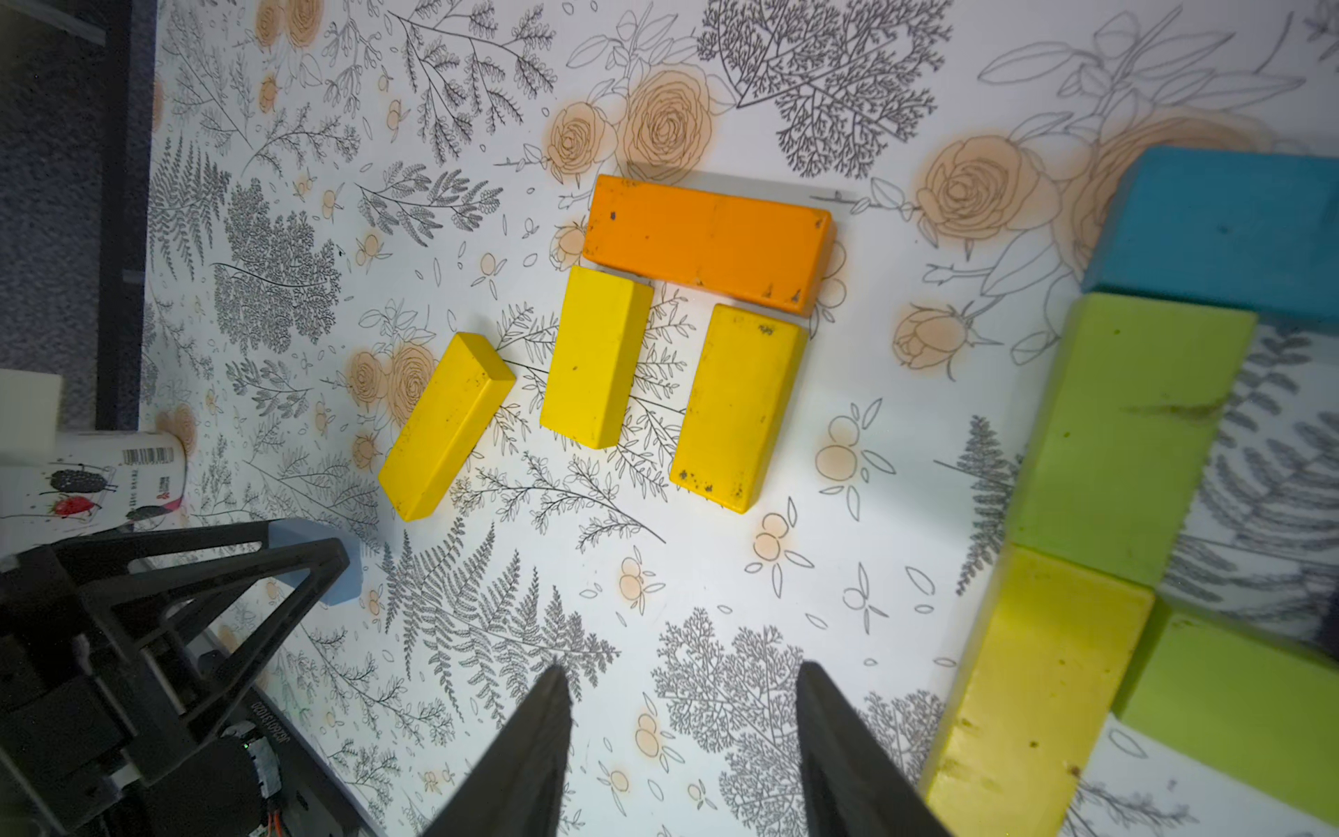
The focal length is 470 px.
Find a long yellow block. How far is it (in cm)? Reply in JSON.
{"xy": [471, 381], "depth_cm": 20.3}
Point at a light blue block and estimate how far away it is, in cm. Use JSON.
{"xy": [1220, 231], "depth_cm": 10.1}
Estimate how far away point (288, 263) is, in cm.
29.0
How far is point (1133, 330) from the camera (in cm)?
10.8
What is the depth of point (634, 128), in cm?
17.9
